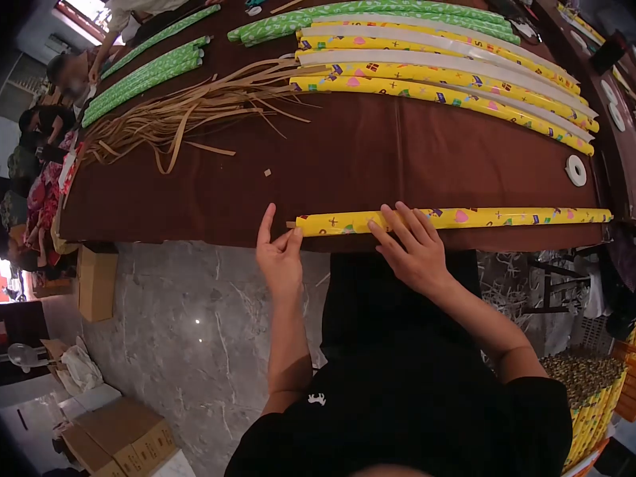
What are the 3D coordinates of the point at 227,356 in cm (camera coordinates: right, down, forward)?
(-53.6, 68.3, 124.2)

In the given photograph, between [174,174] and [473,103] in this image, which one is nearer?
[473,103]

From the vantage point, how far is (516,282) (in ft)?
3.125

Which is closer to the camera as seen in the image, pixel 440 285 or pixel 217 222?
pixel 440 285

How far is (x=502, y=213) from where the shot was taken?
30.0cm

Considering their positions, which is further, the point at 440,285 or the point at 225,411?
the point at 225,411

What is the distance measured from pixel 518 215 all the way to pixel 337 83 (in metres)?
0.381

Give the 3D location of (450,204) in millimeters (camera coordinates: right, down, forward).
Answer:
(208, -54, 343)

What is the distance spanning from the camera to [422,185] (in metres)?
0.356

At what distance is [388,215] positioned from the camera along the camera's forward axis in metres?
0.330

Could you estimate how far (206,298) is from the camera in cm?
128.5

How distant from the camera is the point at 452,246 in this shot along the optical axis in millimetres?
349

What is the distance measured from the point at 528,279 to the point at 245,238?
1379mm

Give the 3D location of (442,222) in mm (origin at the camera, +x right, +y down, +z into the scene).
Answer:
(179, -24, 319)

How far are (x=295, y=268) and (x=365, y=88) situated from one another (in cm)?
32.6

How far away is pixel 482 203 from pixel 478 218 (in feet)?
0.152

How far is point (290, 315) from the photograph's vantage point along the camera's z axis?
33.9cm

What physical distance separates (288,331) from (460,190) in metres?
0.350

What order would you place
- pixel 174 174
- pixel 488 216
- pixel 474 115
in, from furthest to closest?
pixel 174 174
pixel 474 115
pixel 488 216

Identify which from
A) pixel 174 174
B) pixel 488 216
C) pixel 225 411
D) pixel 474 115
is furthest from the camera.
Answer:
pixel 225 411

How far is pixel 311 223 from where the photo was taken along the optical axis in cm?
35.8

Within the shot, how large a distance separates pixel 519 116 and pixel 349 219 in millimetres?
392

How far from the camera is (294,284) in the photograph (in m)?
0.331
